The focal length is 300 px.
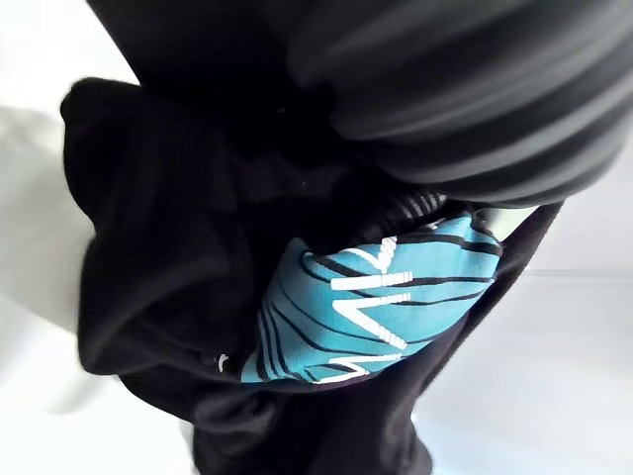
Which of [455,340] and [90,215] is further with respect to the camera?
[455,340]

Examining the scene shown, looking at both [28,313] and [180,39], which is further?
[28,313]

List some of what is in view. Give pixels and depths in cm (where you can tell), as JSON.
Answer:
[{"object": "dark cover", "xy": [474, 89], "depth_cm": 5.1}, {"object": "black cloth", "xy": [169, 228]}]

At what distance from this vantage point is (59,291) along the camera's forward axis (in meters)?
0.132

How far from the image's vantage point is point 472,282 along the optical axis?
68mm

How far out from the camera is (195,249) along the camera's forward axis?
0.201 ft

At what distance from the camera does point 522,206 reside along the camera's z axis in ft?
0.217

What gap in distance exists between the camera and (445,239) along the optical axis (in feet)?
0.199

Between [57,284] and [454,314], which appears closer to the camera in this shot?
[454,314]

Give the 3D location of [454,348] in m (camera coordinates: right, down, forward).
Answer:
(0.043, 0.033, 0.097)

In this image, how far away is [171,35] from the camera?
0.059 m

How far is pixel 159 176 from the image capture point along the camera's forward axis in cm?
6.4

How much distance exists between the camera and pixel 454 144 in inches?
2.17

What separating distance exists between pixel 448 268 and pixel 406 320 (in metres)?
0.014

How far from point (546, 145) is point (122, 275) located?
0.289 ft

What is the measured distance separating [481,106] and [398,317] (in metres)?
0.043

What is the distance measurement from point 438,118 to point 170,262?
0.059m

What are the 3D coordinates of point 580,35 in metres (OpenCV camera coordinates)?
(0.038, -0.031, 0.043)
